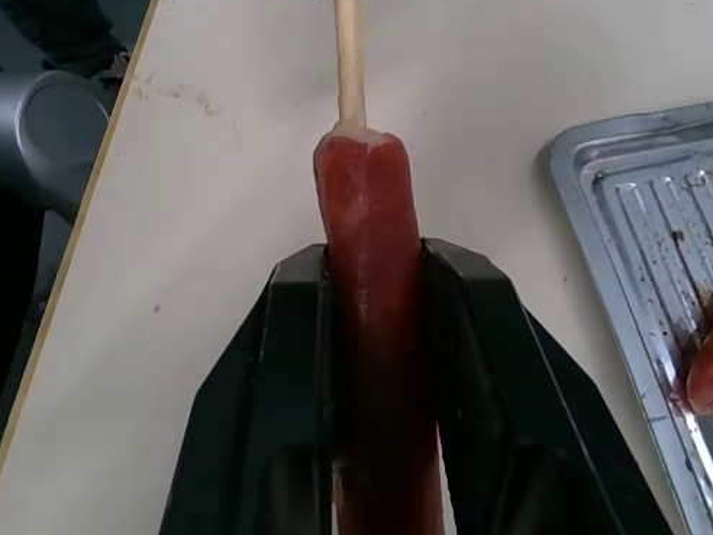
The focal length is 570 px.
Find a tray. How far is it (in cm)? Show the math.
Pixel: (671, 193)
Edges: (686, 108), (686, 525)
Apparent span = 525 - 108 = 417 px
Real span ≈ 13.2 cm
Distance from the camera = focal length · real span / apparent span = 570 · 13.2 / 417 = 18.0 cm
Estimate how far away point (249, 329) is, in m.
0.07
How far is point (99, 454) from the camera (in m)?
0.17
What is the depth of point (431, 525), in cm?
8.3
